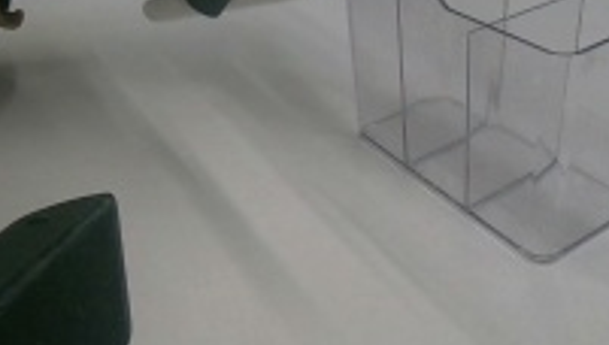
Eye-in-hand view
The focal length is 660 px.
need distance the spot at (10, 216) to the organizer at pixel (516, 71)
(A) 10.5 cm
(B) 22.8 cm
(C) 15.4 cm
B
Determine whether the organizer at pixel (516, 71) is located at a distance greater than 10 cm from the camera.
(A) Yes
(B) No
A
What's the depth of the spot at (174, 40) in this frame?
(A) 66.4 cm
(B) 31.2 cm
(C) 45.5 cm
C
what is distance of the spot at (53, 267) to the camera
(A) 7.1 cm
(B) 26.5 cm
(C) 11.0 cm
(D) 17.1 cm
A
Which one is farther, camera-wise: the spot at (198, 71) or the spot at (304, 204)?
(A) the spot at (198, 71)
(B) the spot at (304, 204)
A
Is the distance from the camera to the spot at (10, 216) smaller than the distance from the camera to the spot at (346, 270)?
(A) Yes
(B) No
B
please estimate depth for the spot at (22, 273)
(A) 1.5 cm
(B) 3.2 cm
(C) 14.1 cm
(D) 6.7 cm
D
